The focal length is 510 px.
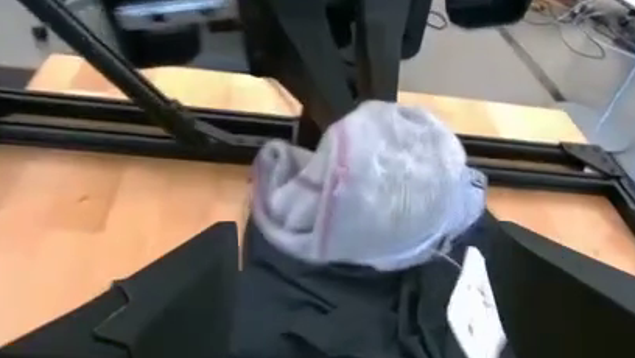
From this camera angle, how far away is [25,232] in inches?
17.29

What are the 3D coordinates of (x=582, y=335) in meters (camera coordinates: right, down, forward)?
(0.039, 0.023, 0.076)

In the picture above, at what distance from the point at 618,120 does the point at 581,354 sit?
9.498 feet

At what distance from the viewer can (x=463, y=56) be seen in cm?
280.6

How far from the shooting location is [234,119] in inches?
22.51

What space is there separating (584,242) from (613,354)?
549 millimetres

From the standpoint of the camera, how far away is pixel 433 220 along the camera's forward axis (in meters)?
0.14

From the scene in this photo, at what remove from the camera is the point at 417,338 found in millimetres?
377

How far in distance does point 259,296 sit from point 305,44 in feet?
0.88

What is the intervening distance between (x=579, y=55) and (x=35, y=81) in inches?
126.93

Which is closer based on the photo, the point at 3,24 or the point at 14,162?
the point at 14,162

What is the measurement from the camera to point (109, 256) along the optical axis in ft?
1.43

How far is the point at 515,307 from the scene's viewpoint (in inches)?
3.74

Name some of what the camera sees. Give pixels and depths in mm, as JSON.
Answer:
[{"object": "sock", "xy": [363, 189], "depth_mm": 141}]

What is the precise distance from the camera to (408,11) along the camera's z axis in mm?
199

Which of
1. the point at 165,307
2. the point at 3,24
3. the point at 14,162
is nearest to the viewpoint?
the point at 165,307

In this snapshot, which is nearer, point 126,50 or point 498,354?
point 126,50

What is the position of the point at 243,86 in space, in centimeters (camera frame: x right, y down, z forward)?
(-9.6, -12.1, 65.9)
